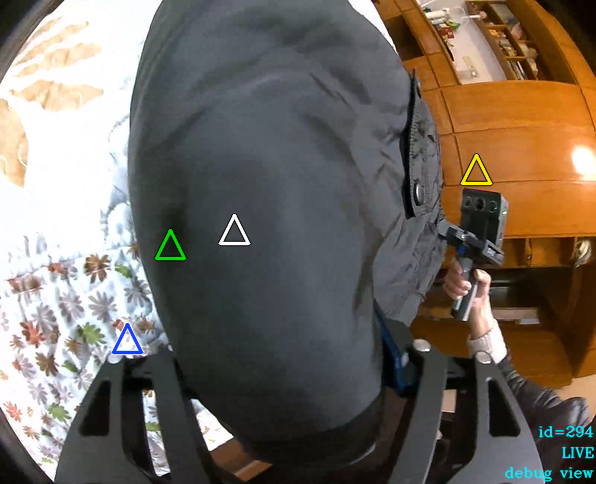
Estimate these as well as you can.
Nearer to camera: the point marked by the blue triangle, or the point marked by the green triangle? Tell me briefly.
The point marked by the green triangle sits closer.
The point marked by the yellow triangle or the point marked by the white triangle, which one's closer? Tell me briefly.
Looks like the point marked by the white triangle.
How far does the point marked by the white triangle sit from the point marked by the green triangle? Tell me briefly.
I get 22 mm.
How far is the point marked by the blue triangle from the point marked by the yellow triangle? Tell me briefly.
Estimated: 1697 mm.
